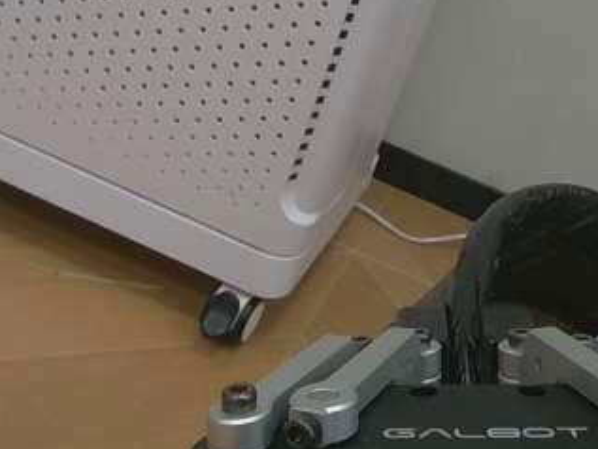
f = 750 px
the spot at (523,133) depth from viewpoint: 998 millimetres
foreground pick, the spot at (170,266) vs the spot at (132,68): the spot at (132,68)
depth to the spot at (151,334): 657 millimetres
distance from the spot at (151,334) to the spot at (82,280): 86 millimetres
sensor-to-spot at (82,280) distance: 691 millimetres
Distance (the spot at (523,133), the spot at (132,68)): 592 millimetres
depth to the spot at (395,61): 639 millimetres
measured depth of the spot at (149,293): 703 millimetres
